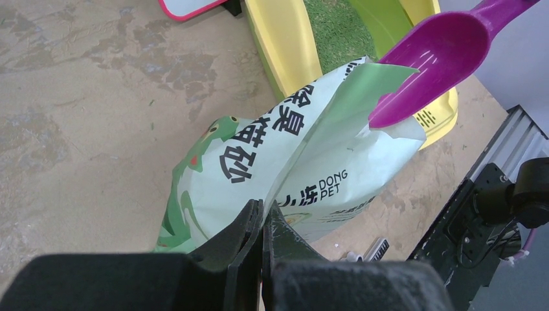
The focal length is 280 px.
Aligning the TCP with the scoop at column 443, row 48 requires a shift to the right.
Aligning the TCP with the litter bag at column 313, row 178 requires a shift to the right.
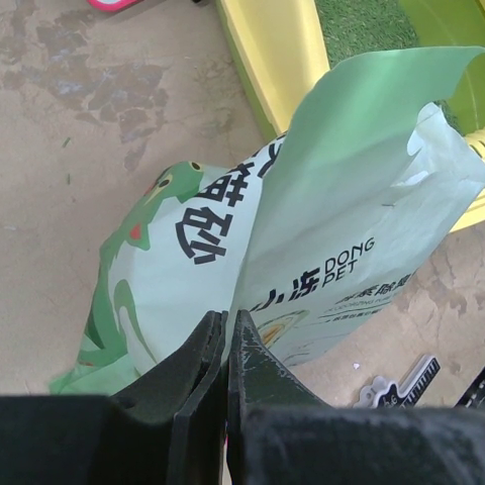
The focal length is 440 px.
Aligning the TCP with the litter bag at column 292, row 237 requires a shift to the right.
